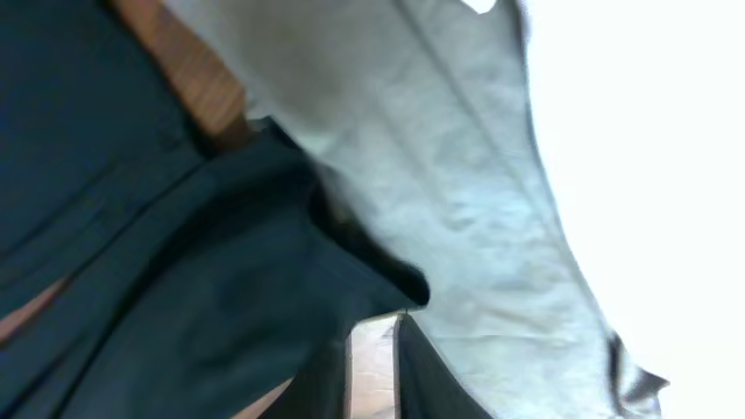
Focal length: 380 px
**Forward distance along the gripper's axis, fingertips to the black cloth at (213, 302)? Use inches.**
3.3 inches

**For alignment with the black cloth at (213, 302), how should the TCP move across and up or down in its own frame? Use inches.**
Left 3.2 inches, down 2.1 inches

